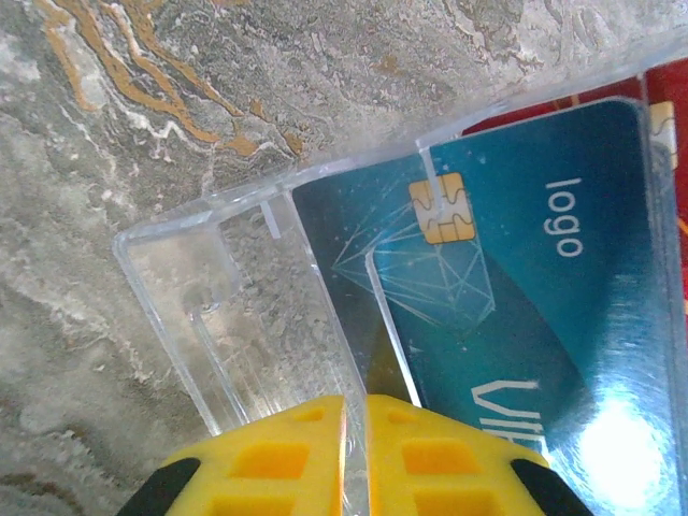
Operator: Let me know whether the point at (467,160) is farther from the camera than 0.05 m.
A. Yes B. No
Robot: A
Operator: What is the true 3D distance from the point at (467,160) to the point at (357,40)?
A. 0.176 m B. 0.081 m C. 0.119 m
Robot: B
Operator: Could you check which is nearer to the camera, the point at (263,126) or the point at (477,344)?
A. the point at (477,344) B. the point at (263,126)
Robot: A
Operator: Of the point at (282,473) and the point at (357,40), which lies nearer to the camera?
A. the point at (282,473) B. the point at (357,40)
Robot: A
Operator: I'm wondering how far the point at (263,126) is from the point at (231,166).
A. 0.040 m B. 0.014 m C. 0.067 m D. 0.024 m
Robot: B
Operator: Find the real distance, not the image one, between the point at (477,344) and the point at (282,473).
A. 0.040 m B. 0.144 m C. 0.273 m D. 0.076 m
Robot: A
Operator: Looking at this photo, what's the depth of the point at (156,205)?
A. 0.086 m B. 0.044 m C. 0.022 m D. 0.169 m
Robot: A
